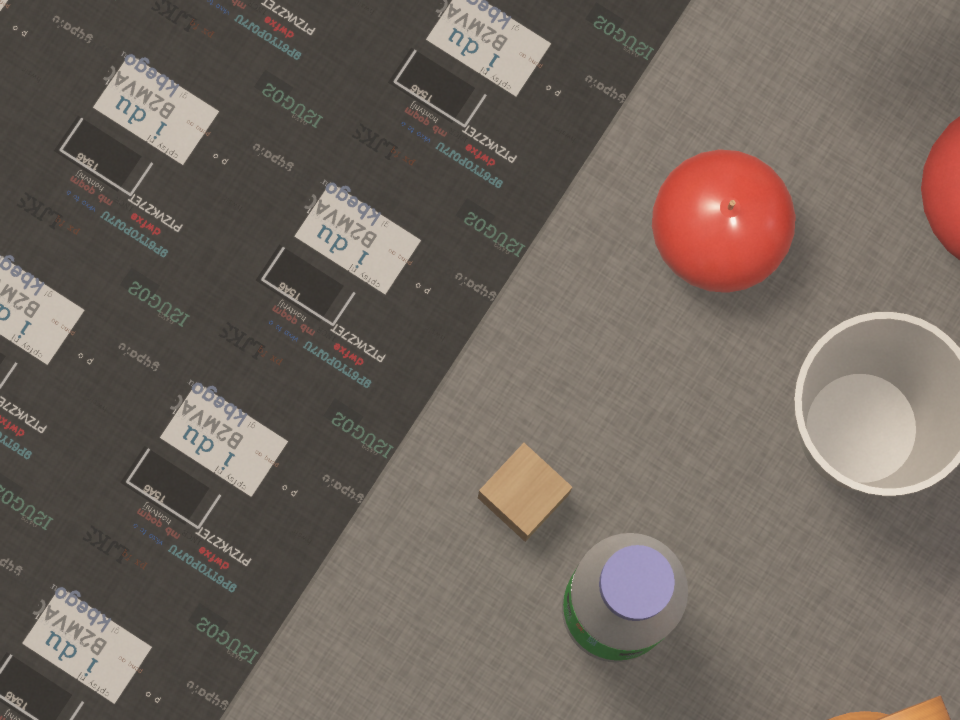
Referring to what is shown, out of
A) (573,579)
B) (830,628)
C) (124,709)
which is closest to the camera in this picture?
(573,579)

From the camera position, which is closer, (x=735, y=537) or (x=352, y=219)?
(x=735, y=537)

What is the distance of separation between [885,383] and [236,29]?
0.88 meters

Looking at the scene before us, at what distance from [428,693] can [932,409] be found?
258mm

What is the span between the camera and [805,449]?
138.8 cm

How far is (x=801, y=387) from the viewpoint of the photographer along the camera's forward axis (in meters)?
1.36

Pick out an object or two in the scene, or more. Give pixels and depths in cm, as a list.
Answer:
- cup (881, 404): 143.9 cm
- bottle (624, 597): 129.1 cm

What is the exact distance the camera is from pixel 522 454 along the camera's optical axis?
140.5 centimetres

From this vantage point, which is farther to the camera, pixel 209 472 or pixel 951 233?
pixel 209 472

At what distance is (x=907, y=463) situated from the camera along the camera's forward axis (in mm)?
1428

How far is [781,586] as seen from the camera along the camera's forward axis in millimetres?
1429

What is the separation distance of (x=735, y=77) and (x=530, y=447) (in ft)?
0.65

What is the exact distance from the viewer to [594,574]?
1316 millimetres

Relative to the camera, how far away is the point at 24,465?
2.16 meters

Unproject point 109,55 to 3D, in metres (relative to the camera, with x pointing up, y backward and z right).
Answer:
(0.212, -2.204, -0.257)

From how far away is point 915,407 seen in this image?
1.43 meters

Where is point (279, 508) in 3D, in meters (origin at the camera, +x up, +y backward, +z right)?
(-0.101, -2.157, -0.136)

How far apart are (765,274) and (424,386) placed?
77.9 centimetres
